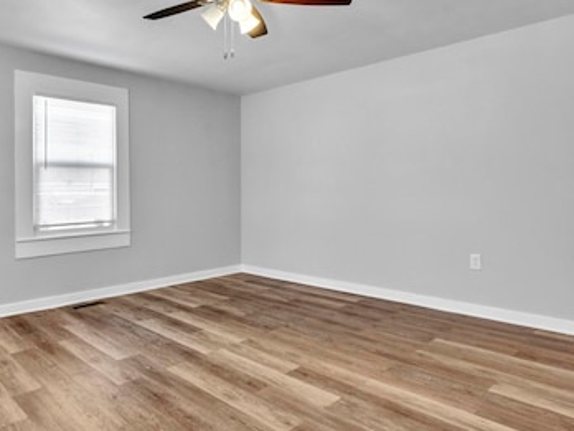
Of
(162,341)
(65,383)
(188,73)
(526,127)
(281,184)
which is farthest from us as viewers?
(281,184)

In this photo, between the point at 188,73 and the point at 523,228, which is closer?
the point at 523,228

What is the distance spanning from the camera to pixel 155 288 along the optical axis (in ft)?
15.2

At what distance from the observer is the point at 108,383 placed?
2334mm

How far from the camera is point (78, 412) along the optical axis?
203 cm

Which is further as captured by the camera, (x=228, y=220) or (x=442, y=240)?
(x=228, y=220)

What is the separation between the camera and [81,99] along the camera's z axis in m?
3.83

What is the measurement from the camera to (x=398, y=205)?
4327mm

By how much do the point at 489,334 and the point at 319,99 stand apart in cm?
287

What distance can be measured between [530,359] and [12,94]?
4.48 meters

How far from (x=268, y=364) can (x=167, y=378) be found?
2.09 feet

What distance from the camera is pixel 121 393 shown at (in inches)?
87.9

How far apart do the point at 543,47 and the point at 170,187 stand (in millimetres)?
3773

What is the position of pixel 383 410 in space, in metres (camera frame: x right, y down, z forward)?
(0.45, 0.95, 2.22)

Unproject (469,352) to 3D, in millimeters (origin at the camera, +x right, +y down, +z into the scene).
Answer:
(1176, 892, 3045)

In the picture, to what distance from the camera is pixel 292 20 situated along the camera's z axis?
3.10 m

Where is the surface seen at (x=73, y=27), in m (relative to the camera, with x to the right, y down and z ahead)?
(-1.68, -1.48, 2.94)

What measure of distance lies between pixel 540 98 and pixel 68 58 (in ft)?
13.6

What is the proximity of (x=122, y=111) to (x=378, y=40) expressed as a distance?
8.68ft

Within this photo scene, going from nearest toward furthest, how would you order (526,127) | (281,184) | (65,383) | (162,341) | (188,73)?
(65,383)
(162,341)
(526,127)
(188,73)
(281,184)

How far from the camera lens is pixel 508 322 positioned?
12.3ft

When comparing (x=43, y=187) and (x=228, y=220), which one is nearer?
(x=43, y=187)

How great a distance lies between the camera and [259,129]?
541cm
